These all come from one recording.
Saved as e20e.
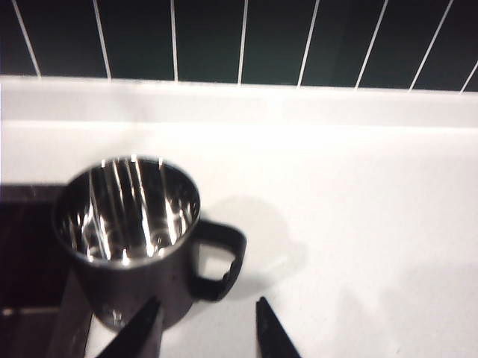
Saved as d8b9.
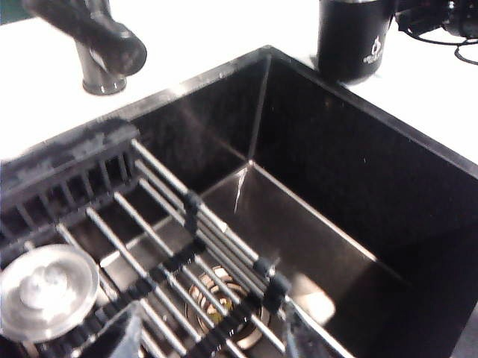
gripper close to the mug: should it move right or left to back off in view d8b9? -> left
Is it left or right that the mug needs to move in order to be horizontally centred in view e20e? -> right
